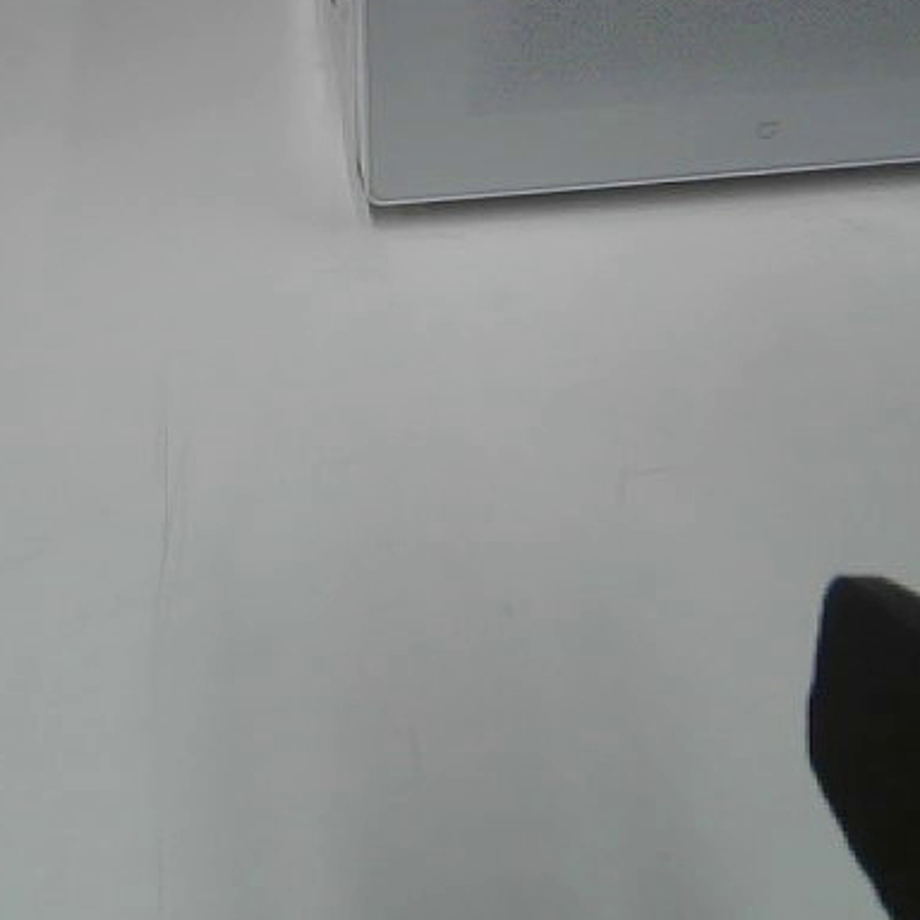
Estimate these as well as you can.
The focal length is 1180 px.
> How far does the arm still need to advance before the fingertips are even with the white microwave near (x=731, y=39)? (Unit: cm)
41.2 centimeters.
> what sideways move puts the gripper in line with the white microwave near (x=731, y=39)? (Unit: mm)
167 millimeters to the right, approximately.
